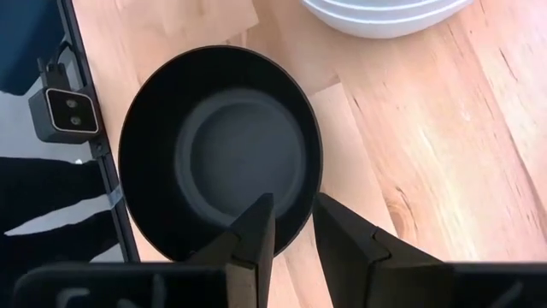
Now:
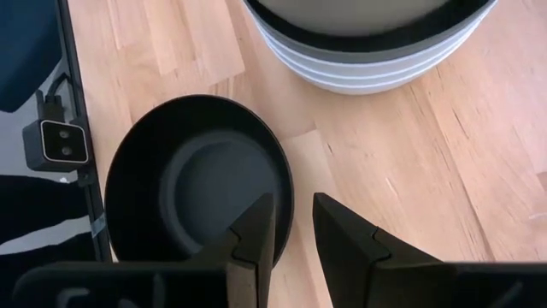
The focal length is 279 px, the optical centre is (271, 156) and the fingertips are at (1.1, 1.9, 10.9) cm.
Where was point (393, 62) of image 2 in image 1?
out of view
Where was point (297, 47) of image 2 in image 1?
out of view
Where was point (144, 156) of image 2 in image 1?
[155, 121]
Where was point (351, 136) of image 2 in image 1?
[380, 87]
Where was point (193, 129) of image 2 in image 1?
[204, 89]
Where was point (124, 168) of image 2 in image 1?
[135, 135]
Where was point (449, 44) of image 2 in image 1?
out of view
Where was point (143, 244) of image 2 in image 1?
[162, 214]
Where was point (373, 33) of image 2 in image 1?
out of view
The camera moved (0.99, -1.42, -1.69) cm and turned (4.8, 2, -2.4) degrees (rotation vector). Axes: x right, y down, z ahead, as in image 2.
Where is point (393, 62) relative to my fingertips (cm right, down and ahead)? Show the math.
In image 1: out of view, so can't triangulate
Depth ≈ 14.2 cm
Right of the camera = (x − centre x) × depth ÷ focal length = (393 − 271) × 14.2 ÷ 279 = 6.2 cm
Down from the camera = (y − centre y) × depth ÷ focal length = (62 − 156) × 14.2 ÷ 279 = -4.8 cm
Offset = (right, down, depth) − fingertips = (6.2, -4.8, 14.2) − (1.1, 1.9, 10.9) = (5.1, -6.7, 3.3) cm
Would the fingertips close on that exact spot? no
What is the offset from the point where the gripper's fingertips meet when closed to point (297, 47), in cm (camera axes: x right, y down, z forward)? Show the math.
In image 1: out of view, so can't triangulate
Depth ≈ 14.7 cm
Right of the camera = (x − centre x) × depth ÷ focal length = (297 − 271) × 14.7 ÷ 279 = 1.4 cm
Down from the camera = (y − centre y) × depth ÷ focal length = (47 − 156) × 14.7 ÷ 279 = -5.7 cm
Offset = (right, down, depth) − fingertips = (1.4, -5.7, 14.7) − (1.1, 1.9, 10.9) = (0.3, -7.6, 3.8) cm
Would the fingertips close on that exact spot? no
